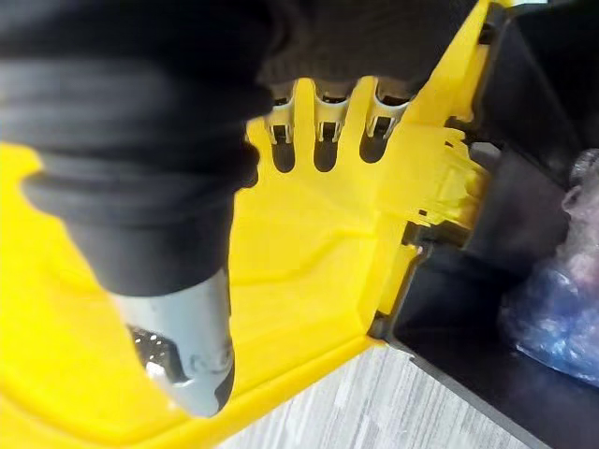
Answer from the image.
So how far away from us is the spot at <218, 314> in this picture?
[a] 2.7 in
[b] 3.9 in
[a] 2.7 in

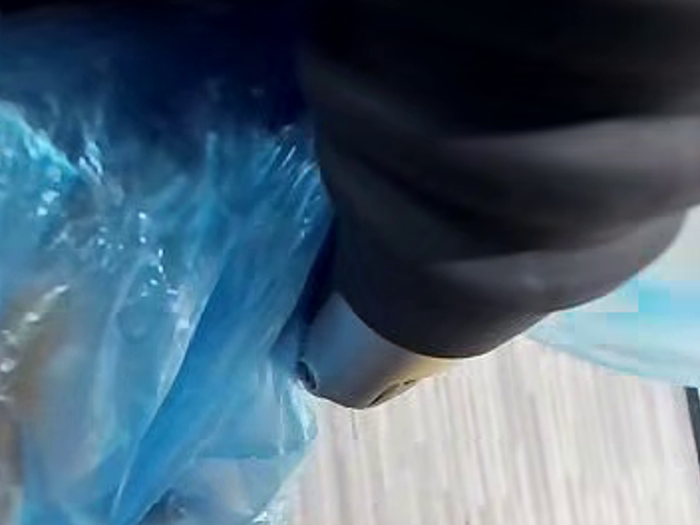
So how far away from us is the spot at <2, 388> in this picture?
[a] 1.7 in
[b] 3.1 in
[b] 3.1 in

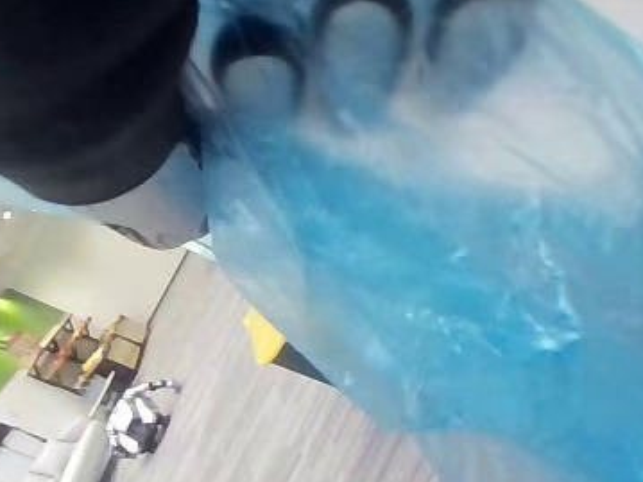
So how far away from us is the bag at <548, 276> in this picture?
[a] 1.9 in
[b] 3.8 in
[b] 3.8 in

